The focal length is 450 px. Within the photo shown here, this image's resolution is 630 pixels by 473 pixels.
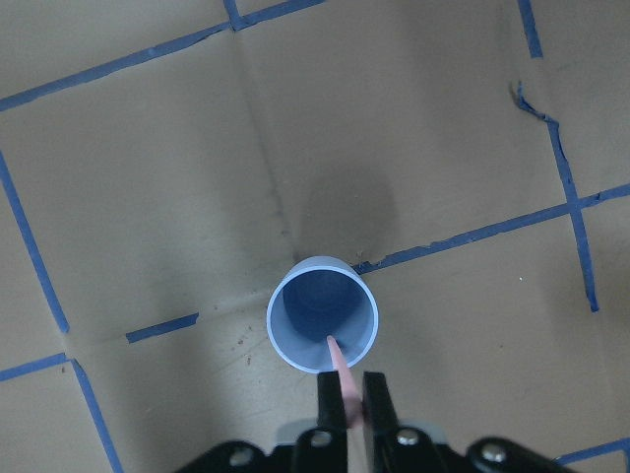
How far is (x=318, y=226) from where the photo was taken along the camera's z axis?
416 mm

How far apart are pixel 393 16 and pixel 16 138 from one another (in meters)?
0.354

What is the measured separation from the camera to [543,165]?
40.4 centimetres

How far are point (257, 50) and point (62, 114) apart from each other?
18.5cm

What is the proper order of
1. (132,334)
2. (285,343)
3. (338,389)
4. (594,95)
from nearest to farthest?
(338,389)
(285,343)
(594,95)
(132,334)

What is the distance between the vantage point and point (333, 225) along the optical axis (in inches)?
16.36

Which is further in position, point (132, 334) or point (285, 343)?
point (132, 334)

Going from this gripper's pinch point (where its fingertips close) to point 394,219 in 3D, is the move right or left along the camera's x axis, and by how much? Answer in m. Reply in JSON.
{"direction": "right", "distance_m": 0.056}

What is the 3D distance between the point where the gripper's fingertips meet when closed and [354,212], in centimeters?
26.7

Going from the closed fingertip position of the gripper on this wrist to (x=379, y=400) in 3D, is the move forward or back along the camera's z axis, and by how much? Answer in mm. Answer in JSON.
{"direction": "back", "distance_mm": 24}

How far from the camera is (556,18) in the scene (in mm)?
388

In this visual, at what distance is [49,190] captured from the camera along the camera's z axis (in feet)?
1.369

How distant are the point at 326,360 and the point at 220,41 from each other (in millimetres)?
283

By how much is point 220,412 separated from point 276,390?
0.059 meters

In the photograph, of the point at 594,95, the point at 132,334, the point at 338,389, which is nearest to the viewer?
the point at 338,389

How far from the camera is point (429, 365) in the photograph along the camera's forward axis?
1.413 feet

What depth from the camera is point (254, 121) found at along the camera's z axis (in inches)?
15.95

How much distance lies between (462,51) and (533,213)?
0.156m

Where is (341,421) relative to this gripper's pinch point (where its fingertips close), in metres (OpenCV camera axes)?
(-0.005, -0.009, -0.035)

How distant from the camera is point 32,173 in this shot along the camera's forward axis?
0.416 m

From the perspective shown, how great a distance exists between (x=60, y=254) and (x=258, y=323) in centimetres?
19.6

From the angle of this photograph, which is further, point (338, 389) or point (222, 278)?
point (222, 278)

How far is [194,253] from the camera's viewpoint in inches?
16.62

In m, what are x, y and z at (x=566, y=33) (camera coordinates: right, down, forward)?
(0.211, -0.172, 0.390)

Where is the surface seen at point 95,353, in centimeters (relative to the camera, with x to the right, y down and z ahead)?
(-21.7, 11.5, 43.7)

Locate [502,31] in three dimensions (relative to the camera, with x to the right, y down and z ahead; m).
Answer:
(0.156, -0.174, 0.390)
